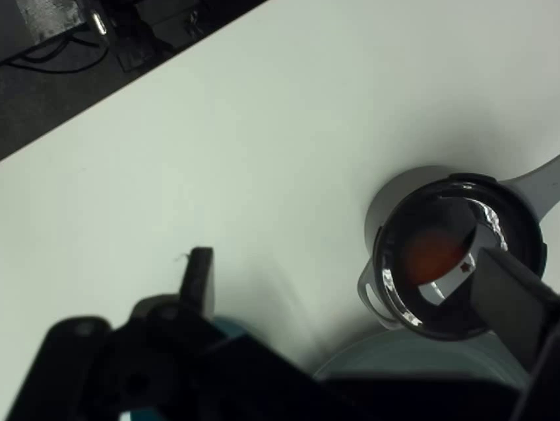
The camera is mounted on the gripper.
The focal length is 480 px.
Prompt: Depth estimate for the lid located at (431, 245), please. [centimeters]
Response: 35.8cm

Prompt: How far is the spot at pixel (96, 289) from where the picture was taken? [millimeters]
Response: 452mm

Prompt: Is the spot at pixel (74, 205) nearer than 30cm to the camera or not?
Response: no

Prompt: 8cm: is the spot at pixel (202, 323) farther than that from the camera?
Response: yes

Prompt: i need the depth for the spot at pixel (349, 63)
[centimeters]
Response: 40.1cm

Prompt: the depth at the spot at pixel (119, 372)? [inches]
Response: 4.3in

